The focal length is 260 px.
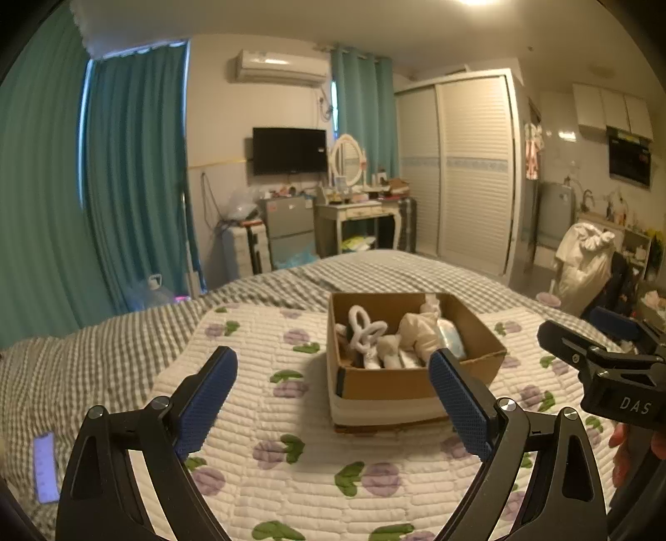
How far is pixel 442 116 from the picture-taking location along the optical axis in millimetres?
2048

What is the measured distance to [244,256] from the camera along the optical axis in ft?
5.853

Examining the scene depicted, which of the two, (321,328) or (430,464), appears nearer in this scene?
(430,464)

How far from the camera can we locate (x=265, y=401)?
33.0 cm

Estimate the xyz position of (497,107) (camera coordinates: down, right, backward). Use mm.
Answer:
(-1520, 1474, -1522)

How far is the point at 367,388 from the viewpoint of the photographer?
0.799ft

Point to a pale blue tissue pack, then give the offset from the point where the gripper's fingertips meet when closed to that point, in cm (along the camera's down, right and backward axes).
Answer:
(452, 339), offset (5.5, 18.4, -21.9)

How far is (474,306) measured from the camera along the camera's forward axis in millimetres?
541

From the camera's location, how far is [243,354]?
406 millimetres

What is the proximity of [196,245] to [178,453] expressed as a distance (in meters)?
2.189

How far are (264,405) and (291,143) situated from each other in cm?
222.9

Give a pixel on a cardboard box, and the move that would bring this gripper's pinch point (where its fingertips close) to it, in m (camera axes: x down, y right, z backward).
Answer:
(387, 385), offset (0.073, 0.059, -0.113)

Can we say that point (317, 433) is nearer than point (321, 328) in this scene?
Yes

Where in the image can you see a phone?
(46, 468)

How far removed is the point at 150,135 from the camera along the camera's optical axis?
1442 millimetres

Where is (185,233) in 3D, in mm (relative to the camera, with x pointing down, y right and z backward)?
(-383, -1192, -1862)

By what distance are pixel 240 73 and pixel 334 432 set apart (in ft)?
7.958

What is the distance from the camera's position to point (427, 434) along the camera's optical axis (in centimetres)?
26.9

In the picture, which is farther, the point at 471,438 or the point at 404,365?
the point at 404,365

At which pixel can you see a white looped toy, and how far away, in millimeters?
(364,329), 363 millimeters

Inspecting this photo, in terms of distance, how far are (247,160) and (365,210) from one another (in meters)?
1.145
